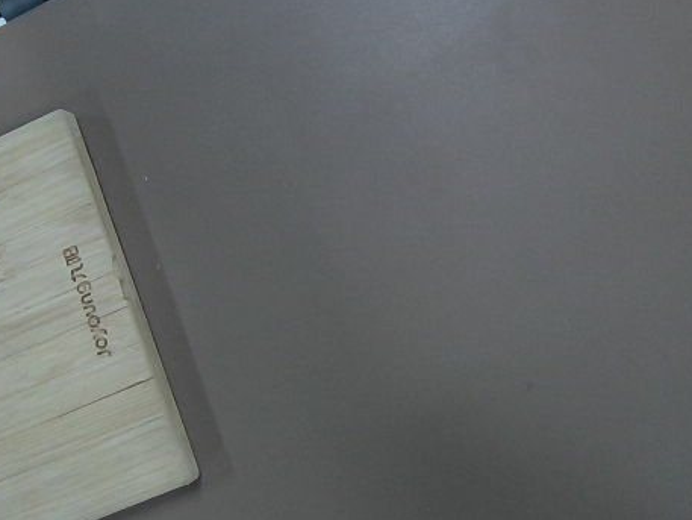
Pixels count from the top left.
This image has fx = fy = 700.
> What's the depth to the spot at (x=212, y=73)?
about 43.5 cm
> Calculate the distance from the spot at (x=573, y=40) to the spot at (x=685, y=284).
about 15.1 cm
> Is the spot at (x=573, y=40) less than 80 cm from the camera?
yes
